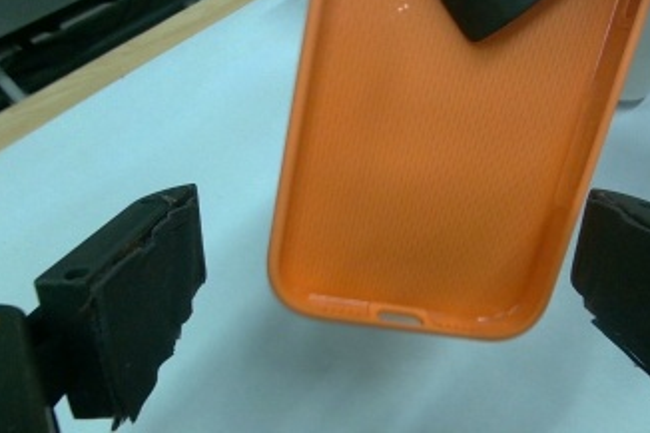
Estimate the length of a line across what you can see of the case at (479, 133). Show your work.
Actual size ~ 7.5 cm
Edges: (294, 102), (597, 154)
Size in the image = sqrt((597 - 294)**2 + (154 - 102)**2) = 307 px
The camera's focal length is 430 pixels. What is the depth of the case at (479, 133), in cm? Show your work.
Depth = focal length * actual size / size in the image = 430 * 7.5 / 307 = 10.5 cm
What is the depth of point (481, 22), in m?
0.10
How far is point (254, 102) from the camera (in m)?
0.32
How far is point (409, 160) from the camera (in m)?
0.11
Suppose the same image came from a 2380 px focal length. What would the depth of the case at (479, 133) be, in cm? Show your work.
Depth = focal length * actual size / size in the image = 2380 * 7.5 / 307 = 58.1 cm
